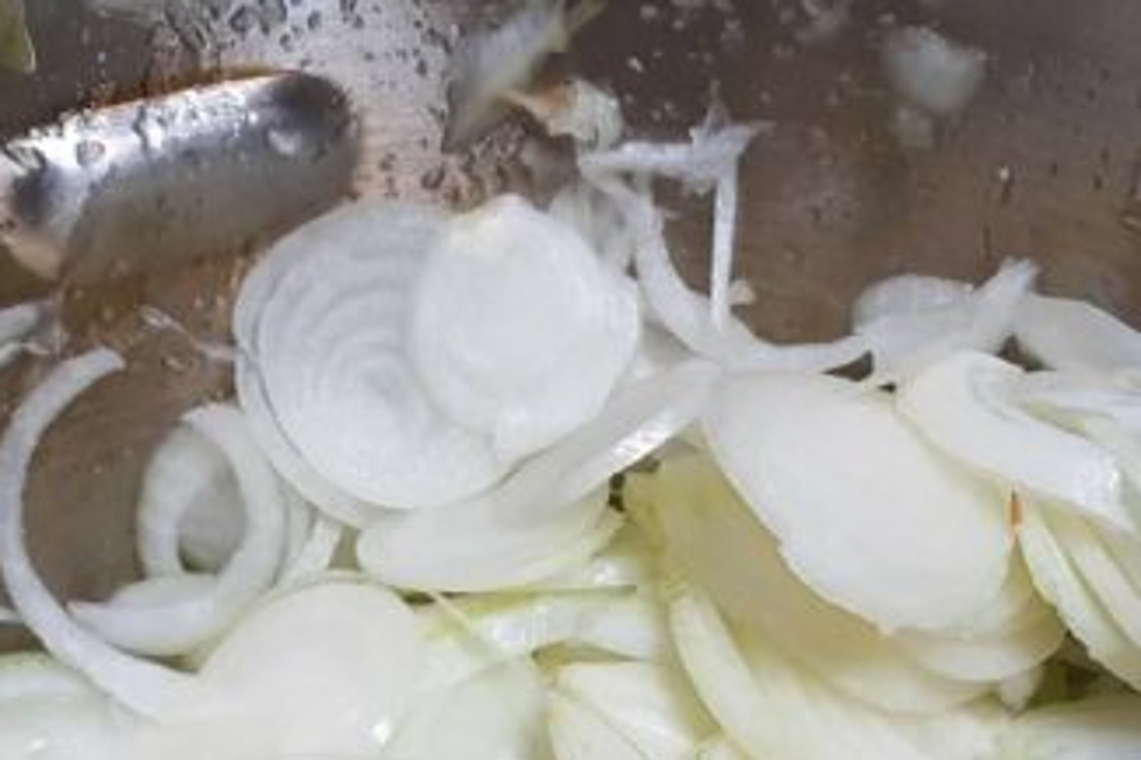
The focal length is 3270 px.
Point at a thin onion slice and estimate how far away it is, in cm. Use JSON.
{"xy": [19, 558], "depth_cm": 42.9}
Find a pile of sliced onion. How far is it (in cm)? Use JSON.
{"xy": [652, 709], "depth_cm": 40.4}
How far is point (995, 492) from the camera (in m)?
0.392
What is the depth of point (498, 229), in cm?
43.2
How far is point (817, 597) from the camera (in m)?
0.393
